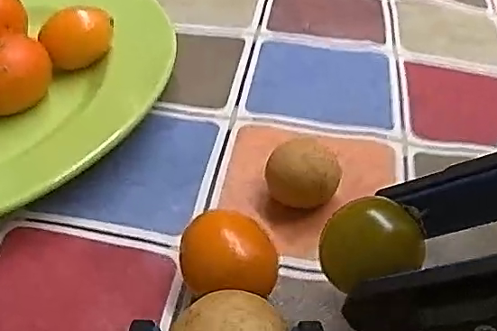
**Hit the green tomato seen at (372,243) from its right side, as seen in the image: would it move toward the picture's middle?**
yes

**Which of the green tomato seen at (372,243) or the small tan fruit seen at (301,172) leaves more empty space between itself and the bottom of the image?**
the small tan fruit

